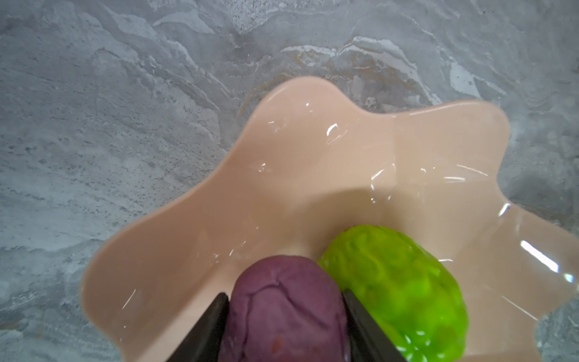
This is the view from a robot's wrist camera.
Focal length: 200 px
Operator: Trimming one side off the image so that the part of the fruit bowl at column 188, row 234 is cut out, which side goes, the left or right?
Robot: Left
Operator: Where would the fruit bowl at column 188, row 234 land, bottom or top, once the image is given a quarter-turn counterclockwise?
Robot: Bottom
